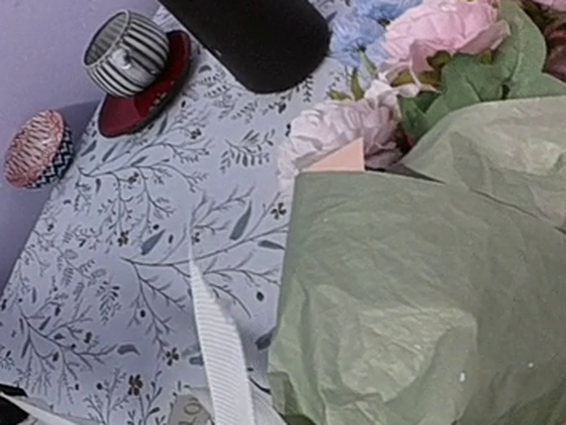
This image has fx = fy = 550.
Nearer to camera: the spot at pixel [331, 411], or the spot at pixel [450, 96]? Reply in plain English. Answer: Should be the spot at pixel [331, 411].
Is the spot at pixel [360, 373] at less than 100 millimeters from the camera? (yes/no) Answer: No
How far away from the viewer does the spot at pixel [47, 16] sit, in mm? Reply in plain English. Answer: Roughly 715 millimeters from the viewpoint.
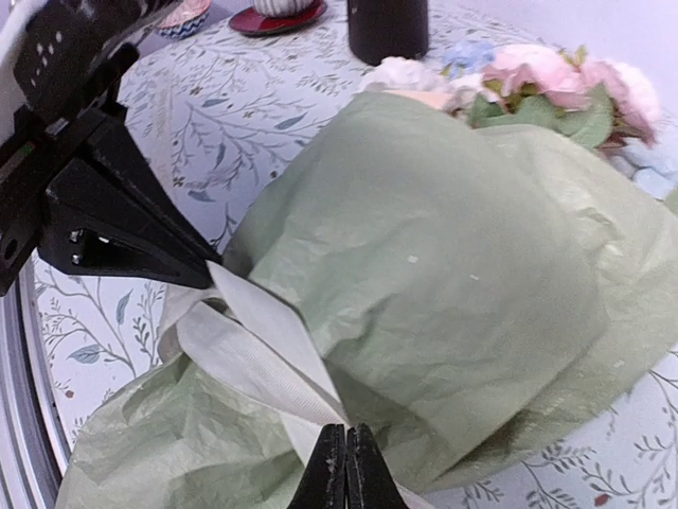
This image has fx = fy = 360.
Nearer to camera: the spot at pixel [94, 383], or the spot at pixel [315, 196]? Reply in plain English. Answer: Should be the spot at pixel [315, 196].
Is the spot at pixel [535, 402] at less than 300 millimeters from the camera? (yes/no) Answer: Yes
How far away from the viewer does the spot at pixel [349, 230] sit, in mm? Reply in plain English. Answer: Roughly 139 millimeters from the viewpoint.
